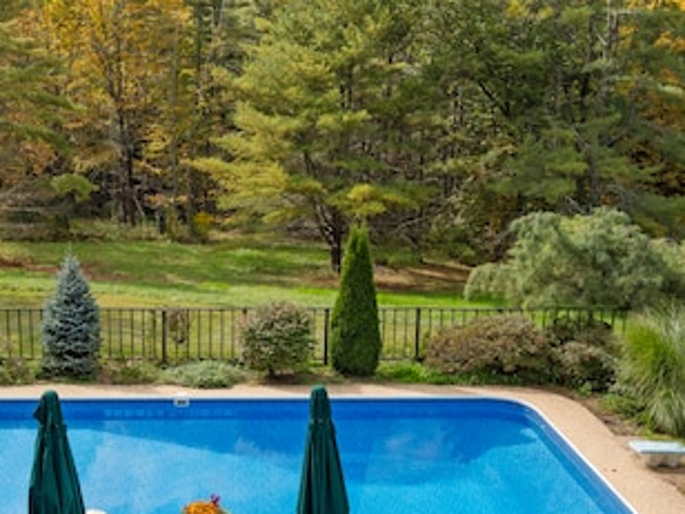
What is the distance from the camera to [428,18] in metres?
27.7

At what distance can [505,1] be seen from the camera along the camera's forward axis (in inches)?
1124

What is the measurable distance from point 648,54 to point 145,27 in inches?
622

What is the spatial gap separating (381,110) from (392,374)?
1234 centimetres

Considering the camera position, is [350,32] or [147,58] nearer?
[350,32]

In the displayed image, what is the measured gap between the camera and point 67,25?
32.1 meters

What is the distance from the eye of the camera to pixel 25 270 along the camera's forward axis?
25.2 meters

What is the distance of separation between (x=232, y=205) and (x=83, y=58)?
9.19 meters

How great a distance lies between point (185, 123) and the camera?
32443mm

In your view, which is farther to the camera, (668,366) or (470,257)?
(470,257)

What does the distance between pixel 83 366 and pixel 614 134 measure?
18.5 metres

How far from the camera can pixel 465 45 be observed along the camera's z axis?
27.6 m

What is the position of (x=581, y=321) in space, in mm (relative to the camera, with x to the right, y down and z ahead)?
(4130, 1163, 17098)

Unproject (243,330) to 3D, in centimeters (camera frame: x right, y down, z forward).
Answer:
(-167, 123, 1546)

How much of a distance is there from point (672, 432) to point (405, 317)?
22.2 feet

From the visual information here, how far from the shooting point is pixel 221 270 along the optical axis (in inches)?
1077

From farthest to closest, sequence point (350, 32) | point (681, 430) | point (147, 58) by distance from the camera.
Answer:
point (147, 58), point (350, 32), point (681, 430)

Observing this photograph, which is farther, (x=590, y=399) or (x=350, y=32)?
(x=350, y=32)

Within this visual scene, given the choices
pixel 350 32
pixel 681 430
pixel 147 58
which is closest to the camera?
pixel 681 430

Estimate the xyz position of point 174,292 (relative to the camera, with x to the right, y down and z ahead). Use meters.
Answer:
(-4.27, 0.90, 23.17)

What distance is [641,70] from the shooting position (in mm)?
27427

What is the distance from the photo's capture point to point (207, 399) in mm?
14498

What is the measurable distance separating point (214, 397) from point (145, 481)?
2523 mm
